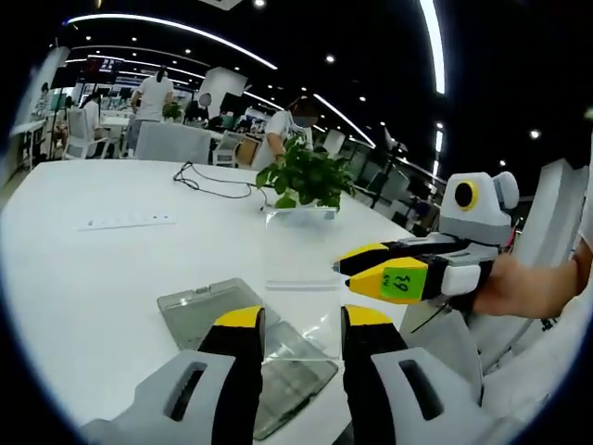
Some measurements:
camera depth of the spot at pixel (269,135) (metres):
1.43
further back: the spot at pixel (433,344) or the spot at pixel (208,65):
spot at pixel (208,65)
farther target (the spot at pixel (261,223), the spot at pixel (348,116)):
spot at pixel (348,116)
spatial distance the spot at pixel (261,223) to the spot at pixel (269,135) (metres):
1.05
the spot at pixel (353,130) camera depth (metres):
5.12
camera-to-spot at pixel (354,322) distance (metres):
0.08
range the spot at pixel (354,322) to the spot at pixel (348,116) (metres):
5.62
